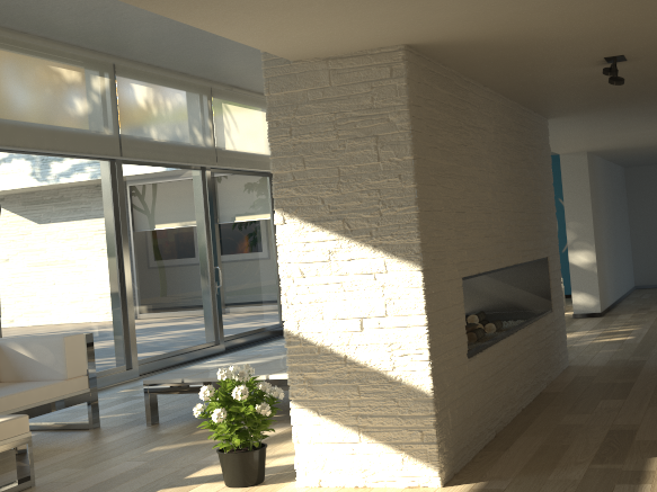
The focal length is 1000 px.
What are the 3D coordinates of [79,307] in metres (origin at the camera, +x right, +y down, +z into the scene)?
(-2.16, 0.54, 8.81)

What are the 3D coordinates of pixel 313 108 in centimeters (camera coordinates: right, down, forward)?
(-7, -63, 454)

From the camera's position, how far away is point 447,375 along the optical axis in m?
4.59

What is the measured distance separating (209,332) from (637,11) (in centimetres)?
770

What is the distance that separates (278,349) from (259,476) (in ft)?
21.0

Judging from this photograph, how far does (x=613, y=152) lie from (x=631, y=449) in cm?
797

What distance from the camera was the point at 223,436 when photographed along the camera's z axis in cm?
470

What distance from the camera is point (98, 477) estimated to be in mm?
5240

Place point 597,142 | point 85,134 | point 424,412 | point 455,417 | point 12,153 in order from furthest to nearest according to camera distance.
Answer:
1. point 597,142
2. point 85,134
3. point 12,153
4. point 455,417
5. point 424,412

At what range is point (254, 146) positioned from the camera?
12088mm

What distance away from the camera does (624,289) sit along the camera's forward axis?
564 inches

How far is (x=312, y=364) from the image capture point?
4.58 meters

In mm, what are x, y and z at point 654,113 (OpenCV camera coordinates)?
(2647, -1080, 8005)

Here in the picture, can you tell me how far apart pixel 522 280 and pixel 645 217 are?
9029mm

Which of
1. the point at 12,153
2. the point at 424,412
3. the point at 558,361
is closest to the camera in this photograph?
the point at 424,412

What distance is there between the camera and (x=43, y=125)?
27.6 feet

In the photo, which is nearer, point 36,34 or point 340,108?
point 340,108

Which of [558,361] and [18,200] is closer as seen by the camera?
[558,361]

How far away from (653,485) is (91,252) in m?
6.10

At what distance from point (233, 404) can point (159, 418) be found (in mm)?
2474

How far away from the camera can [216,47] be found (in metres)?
9.44

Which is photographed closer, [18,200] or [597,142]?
[18,200]

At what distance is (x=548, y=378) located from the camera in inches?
273
